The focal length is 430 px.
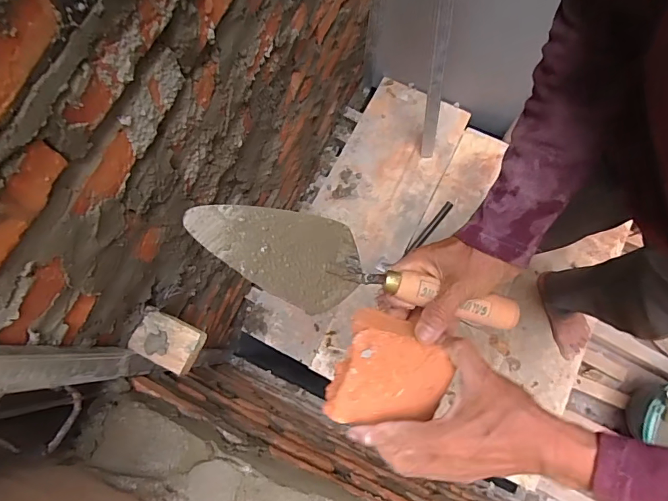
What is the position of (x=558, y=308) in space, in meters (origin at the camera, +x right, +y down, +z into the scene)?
(0.553, 0.142, 1.049)

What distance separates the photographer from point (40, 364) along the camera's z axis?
0.375m

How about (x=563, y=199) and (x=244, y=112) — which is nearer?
(x=563, y=199)

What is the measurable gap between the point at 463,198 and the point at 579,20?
0.912 m

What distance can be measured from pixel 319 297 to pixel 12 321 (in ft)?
0.835

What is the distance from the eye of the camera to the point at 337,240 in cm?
43.1

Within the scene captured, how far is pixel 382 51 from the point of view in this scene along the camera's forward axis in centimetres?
124.8

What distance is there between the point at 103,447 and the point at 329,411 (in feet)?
1.030

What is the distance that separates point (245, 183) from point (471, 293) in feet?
1.595

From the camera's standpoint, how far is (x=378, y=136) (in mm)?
1287

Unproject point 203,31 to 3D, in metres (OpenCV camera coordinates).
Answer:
(-0.133, -0.223, 0.435)

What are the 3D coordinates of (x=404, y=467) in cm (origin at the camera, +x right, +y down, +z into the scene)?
(6.0, 18.3, 36.0)

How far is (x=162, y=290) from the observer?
0.606 metres

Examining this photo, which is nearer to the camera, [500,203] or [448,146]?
[500,203]

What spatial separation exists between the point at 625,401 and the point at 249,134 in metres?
1.146

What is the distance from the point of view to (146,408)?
21.03 inches

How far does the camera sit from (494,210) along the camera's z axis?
1.229 ft

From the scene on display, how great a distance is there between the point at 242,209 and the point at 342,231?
0.339 feet

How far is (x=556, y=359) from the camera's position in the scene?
1134 mm

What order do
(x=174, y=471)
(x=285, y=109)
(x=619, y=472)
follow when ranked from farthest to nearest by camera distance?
(x=285, y=109) → (x=174, y=471) → (x=619, y=472)

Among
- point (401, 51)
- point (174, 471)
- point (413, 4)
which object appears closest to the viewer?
point (174, 471)

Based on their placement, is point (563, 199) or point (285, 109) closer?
point (563, 199)

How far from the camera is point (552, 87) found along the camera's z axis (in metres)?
0.356
